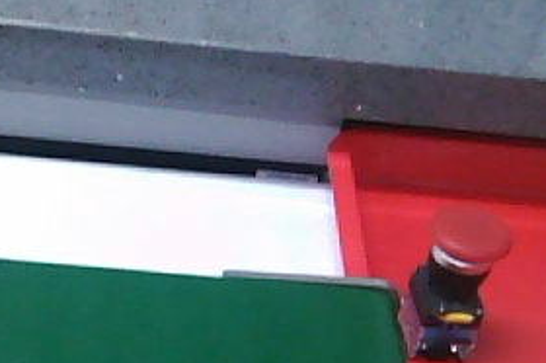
the red button - width: 35 millimeters
